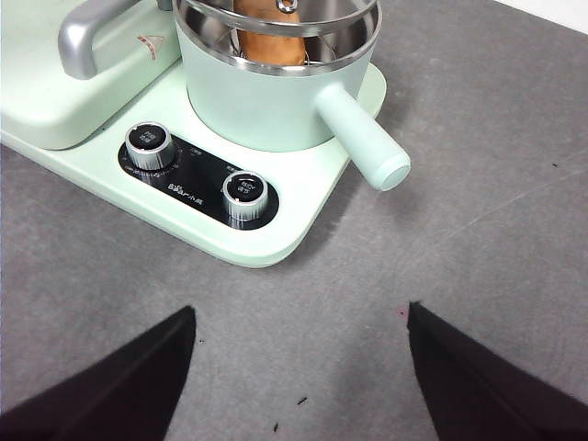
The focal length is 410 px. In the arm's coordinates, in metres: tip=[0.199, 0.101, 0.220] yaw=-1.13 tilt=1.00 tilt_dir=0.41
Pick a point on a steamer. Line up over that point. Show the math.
Steamer: at (267, 101)
Spot straight below the gripper: (283, 435)
Gap right in the image ≈ -0.022 m
Gap up in the image ≈ 0.198 m
Image right, in the arm's axes = (cos(yaw), sin(yaw)) = (cos(-1.13), sin(-1.13)) = (0.427, -0.904)
Image up, in the arm's axes = (-sin(yaw), cos(yaw)) = (0.904, 0.427)
Move = gap right * image right + gap up * image up = -0.022 * (0.427, -0.904) + 0.198 * (0.904, 0.427) = (0.170, 0.104) m
Target = tip + move = (0.199, 0.101) + (0.170, 0.104) = (0.369, 0.205) m
Length of the move = sqrt(0.170^2 + 0.104^2) = 0.199 m
Lined up already (within 0.02 m)? 0.199 >= 0.02, so no
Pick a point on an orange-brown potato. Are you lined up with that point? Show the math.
Orange-brown potato: at (269, 44)
Spot straight below the gripper: (283, 435)
Gap right in the image ≈ -0.022 m
Gap up in the image ≈ 0.241 m
Image right, in the arm's axes = (cos(yaw), sin(yaw)) = (cos(-1.13), sin(-1.13)) = (0.427, -0.904)
Image up, in the arm's axes = (-sin(yaw), cos(yaw)) = (0.904, 0.427)
Move = gap right * image right + gap up * image up = -0.022 * (0.427, -0.904) + 0.241 * (0.904, 0.427) = (0.208, 0.123) m
Target = tip + move = (0.199, 0.101) + (0.208, 0.123) = (0.407, 0.224) m
Length of the move = sqrt(0.208^2 + 0.123^2) = 0.242 m
Lined up (within 0.02 m)? 0.242 >= 0.02, so no
